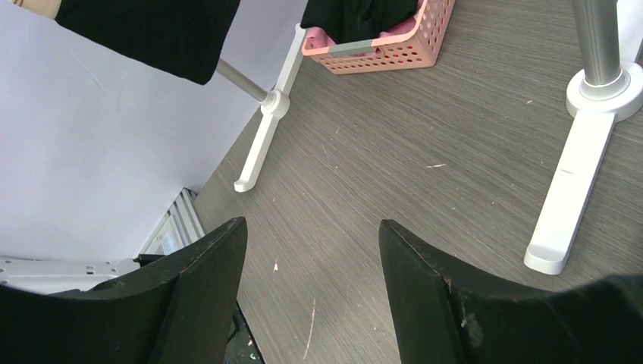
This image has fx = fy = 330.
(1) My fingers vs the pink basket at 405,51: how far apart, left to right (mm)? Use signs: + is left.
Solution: -125
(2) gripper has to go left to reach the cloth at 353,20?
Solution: no
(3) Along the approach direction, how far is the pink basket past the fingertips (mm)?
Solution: 347
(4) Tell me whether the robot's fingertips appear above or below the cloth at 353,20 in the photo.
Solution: below
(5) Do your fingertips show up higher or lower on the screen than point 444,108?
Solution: lower
